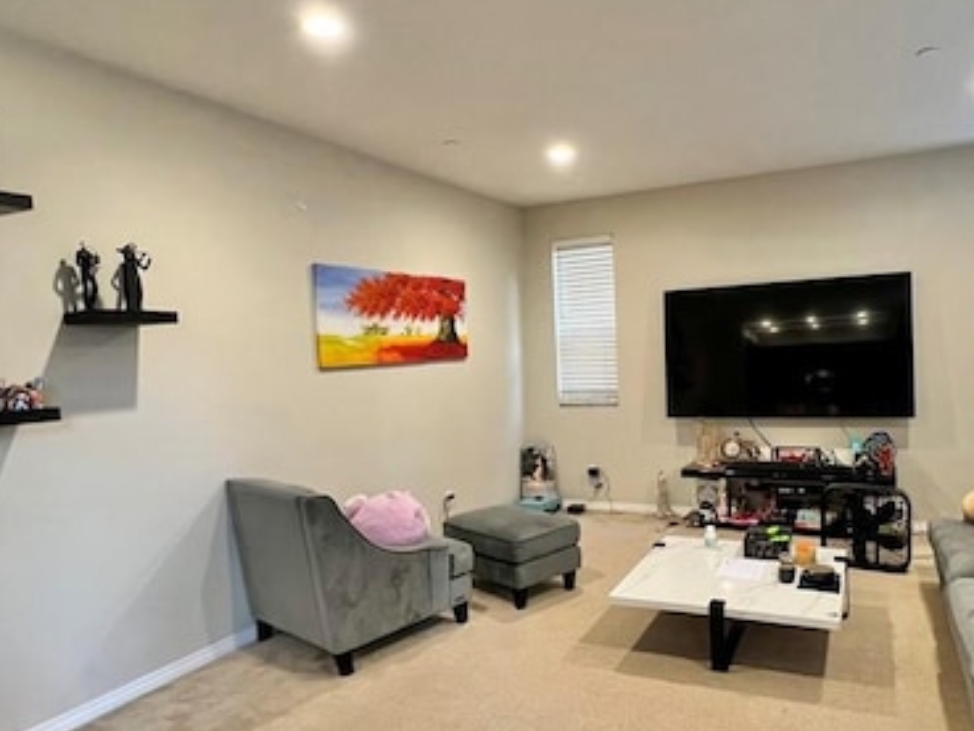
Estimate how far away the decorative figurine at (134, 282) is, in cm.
293.8
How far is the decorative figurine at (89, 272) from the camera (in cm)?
284.6
